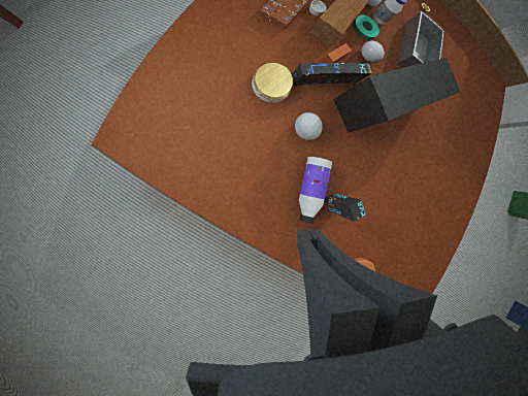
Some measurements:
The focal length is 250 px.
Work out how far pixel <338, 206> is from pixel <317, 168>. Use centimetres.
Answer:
8.7
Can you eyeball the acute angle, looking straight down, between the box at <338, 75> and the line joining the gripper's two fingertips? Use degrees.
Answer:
9
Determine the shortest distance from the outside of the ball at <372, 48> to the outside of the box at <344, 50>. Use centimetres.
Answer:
2.9
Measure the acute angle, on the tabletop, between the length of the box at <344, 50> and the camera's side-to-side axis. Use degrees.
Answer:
39
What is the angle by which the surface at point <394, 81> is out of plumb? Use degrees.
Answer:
90
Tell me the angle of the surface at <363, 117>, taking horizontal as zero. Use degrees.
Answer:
90
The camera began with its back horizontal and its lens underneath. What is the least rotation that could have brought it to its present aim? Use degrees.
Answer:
10
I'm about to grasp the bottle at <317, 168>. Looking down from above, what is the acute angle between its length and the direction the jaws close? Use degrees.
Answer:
77
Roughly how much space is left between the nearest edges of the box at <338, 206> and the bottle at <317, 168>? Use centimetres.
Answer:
1.2
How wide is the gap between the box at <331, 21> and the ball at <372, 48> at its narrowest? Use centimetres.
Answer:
5.8
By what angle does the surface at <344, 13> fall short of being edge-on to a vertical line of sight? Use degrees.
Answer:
90
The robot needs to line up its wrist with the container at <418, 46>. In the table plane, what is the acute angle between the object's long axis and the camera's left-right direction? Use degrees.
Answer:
66
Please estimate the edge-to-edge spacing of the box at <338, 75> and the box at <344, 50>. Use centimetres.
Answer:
2.1
